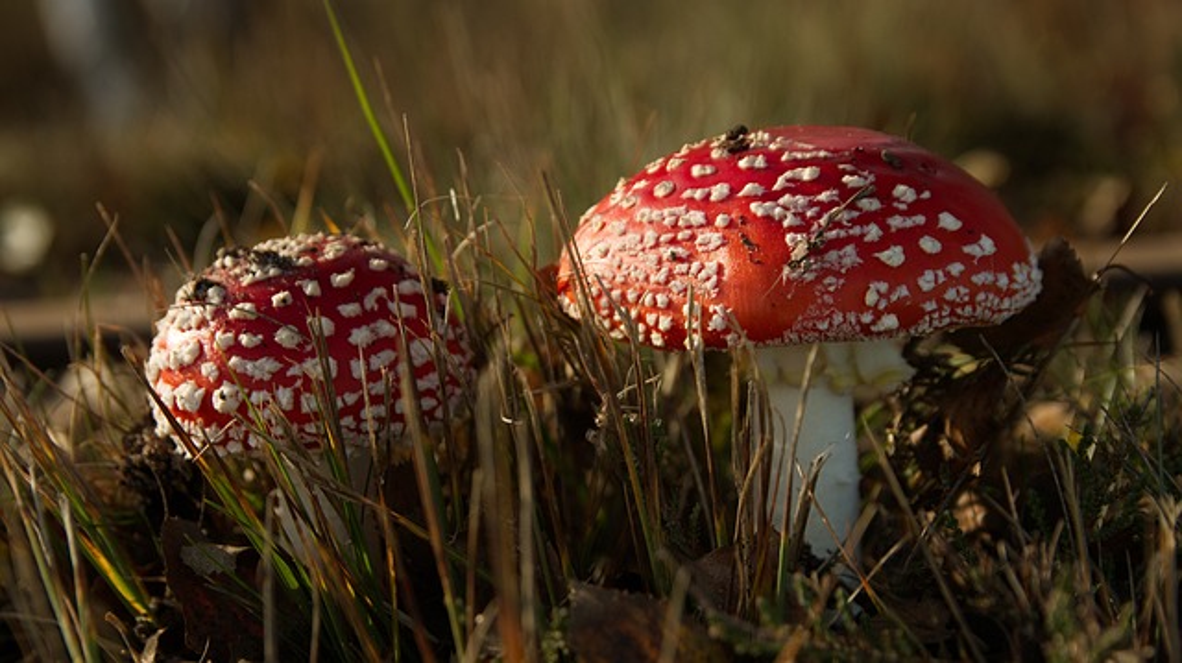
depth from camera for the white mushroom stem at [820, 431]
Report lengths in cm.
39.2 centimeters
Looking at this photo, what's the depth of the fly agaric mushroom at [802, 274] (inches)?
13.4 inches
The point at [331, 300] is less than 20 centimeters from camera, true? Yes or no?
no
